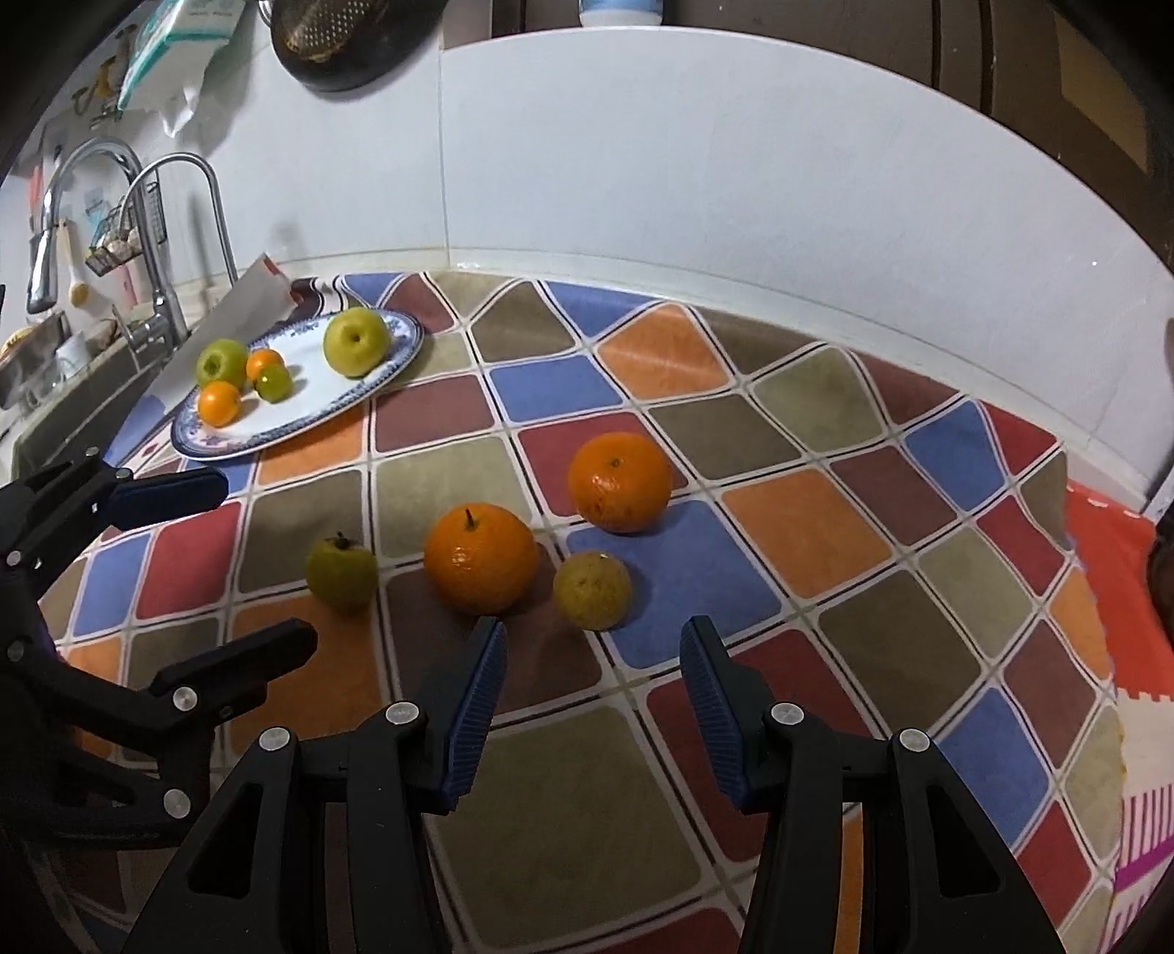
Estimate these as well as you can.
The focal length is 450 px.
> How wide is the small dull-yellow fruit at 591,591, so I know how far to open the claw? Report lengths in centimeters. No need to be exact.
Around 3 cm, I'd say.
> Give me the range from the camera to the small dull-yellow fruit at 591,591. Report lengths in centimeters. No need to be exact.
15 cm, roughly.
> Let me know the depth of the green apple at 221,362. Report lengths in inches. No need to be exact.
10 in.
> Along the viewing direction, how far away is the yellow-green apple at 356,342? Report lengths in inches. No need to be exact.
Roughly 10 in.
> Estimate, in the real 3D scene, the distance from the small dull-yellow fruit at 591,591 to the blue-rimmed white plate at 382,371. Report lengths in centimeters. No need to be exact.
Roughly 22 cm.
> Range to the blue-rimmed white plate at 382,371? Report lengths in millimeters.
Looks like 270 mm.
